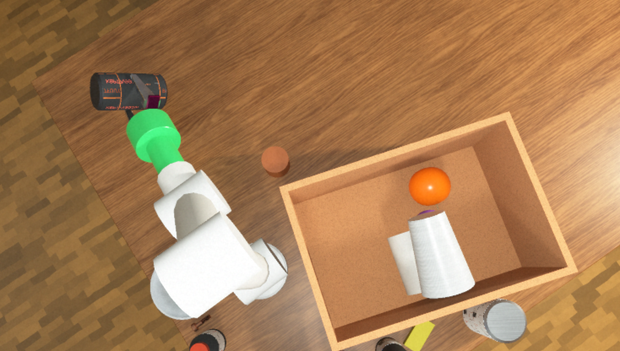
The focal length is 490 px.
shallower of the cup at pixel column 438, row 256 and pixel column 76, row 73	the cup at pixel column 438, row 256
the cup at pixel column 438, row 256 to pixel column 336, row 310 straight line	0.258 m
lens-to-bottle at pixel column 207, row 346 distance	0.789 m
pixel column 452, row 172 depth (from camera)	0.931 m
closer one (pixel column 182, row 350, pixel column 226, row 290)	pixel column 226, row 290
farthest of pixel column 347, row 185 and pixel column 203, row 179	pixel column 347, row 185
